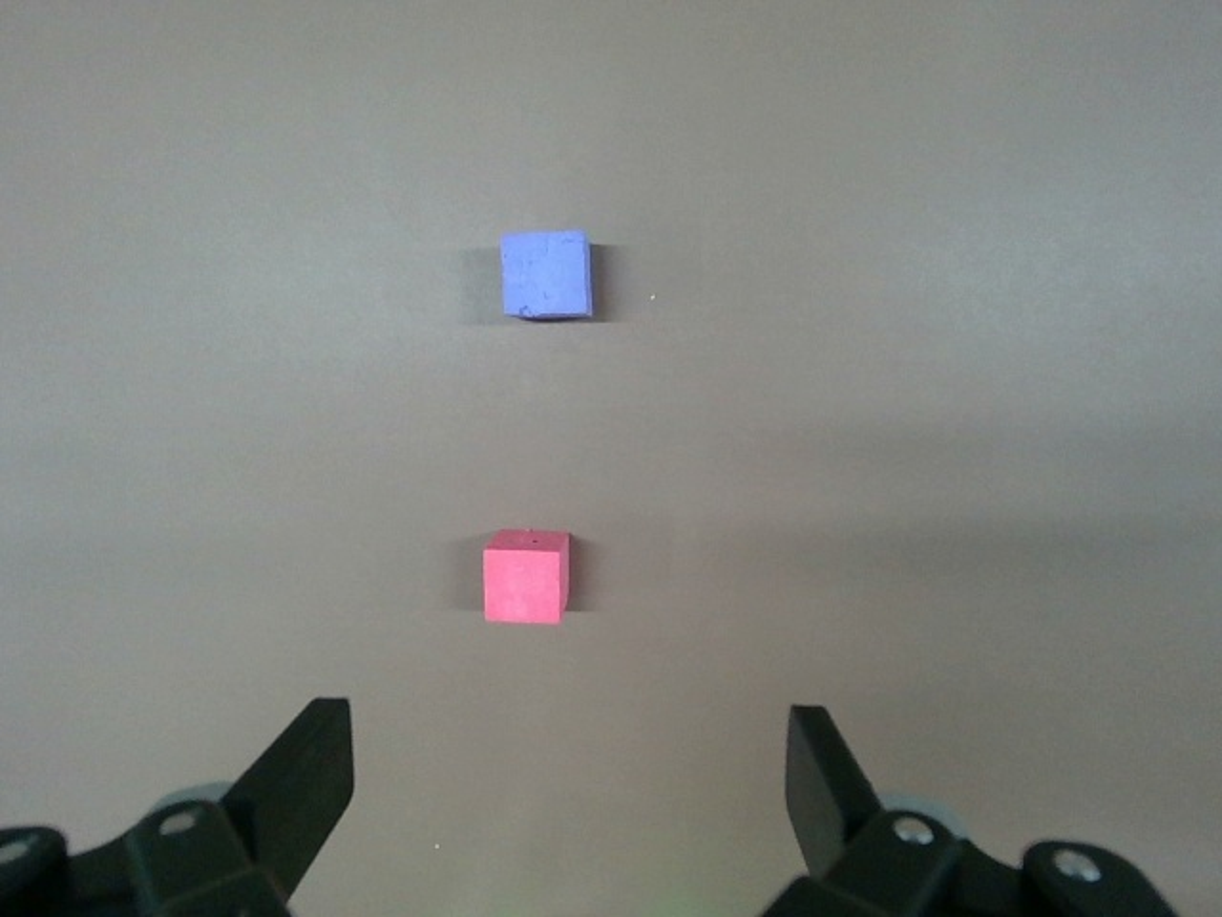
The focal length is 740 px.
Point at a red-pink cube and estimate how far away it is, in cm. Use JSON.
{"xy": [524, 558], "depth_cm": 57.6}
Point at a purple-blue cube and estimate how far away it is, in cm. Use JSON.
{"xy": [545, 266], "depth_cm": 54.0}
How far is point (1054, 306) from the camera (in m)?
0.58
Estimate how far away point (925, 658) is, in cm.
62.9
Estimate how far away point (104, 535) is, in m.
0.65
